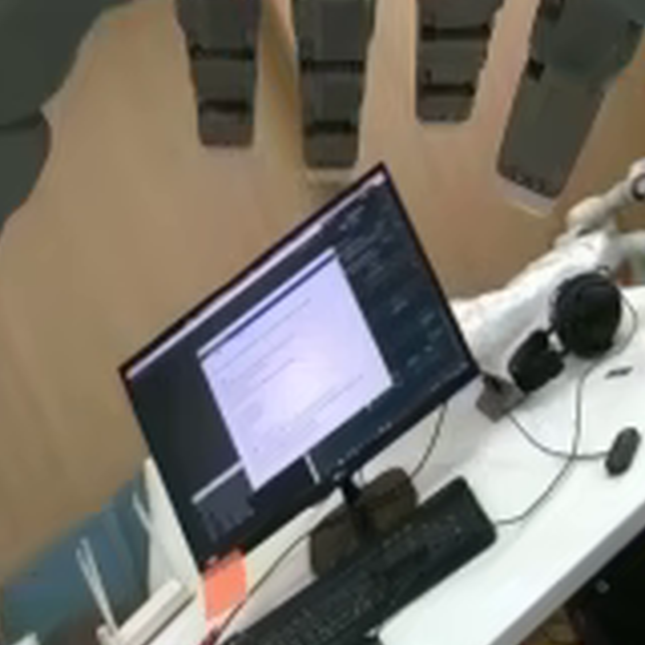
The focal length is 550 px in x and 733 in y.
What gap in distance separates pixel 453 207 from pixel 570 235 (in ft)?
1.731

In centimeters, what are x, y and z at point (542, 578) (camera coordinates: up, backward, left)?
(-21.4, -62.2, -24.4)

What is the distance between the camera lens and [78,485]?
2.544 meters

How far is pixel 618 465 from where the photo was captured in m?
0.689

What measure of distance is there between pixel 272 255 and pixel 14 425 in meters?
2.074

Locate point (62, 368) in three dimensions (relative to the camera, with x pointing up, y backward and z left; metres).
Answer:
(-0.163, -2.523, 1.213)

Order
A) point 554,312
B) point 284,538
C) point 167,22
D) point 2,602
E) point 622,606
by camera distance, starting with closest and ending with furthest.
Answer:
point 622,606 < point 554,312 < point 284,538 < point 2,602 < point 167,22

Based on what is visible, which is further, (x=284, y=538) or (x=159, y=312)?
(x=159, y=312)

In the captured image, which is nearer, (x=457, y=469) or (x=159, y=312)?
(x=457, y=469)

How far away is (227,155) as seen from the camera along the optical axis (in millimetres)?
2684

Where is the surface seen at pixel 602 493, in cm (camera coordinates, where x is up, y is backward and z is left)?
(-15.5, -67.6, -33.6)

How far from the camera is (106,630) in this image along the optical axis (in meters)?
1.035

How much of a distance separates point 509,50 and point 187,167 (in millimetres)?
1643

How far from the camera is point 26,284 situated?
8.175ft

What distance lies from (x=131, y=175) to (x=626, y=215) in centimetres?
256.2

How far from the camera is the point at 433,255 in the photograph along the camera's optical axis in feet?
8.665

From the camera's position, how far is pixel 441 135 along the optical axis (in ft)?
8.715

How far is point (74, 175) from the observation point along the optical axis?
253.0 cm

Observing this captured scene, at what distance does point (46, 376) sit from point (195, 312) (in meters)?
1.878

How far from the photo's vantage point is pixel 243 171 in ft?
8.855

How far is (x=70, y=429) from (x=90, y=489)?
23.5 centimetres

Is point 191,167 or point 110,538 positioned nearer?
point 110,538

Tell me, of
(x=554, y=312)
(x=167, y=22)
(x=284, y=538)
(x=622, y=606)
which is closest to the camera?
(x=622, y=606)
